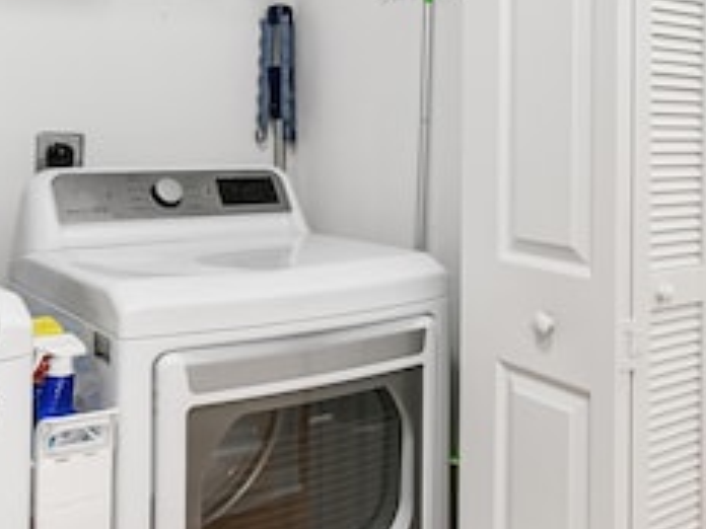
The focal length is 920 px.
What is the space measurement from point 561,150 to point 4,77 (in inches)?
50.3

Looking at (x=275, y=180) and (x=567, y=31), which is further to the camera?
(x=275, y=180)

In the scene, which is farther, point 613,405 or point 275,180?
point 275,180

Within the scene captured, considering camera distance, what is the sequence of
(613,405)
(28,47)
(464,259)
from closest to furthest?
1. (613,405)
2. (464,259)
3. (28,47)

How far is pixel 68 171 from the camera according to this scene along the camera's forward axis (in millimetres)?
1909

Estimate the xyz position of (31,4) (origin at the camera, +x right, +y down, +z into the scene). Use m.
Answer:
(-0.74, -0.60, 2.03)

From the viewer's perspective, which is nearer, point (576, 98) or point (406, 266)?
point (576, 98)

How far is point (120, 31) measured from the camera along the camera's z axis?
217cm

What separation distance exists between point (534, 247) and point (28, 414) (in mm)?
816

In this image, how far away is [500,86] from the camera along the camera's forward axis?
1543 mm

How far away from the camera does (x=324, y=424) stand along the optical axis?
65.5 inches

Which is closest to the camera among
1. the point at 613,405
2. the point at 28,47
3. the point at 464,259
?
the point at 613,405

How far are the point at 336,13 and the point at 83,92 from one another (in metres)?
0.66

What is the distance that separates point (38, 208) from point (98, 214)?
0.12 metres

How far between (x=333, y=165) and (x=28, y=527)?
128cm

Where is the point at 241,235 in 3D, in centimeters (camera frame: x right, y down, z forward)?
(-25, -7, 209)

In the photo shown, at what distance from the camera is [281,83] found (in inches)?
94.3

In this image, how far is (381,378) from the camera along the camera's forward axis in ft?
5.48

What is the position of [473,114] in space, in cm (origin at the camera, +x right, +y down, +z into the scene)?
(21, -27, 160)

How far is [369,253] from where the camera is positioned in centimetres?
182

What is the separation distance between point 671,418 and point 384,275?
2.42 ft

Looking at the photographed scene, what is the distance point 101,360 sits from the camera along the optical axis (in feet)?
4.75

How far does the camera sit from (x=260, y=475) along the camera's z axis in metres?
1.59
